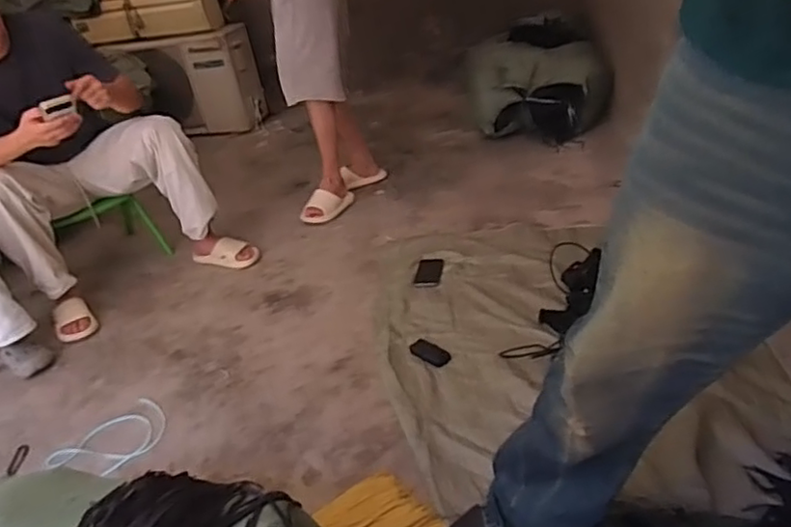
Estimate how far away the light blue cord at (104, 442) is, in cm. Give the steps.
Edges: (46, 469), (155, 402)
Actual span ≈ 30.0 cm
Span in the image = √((155 - 46)² + (469 - 402)²) = 128 px
Focal length ≈ 620 px
Distance = focal length · actual span / span in the image = 620 · 30.0 / 128 = 145.3 cm
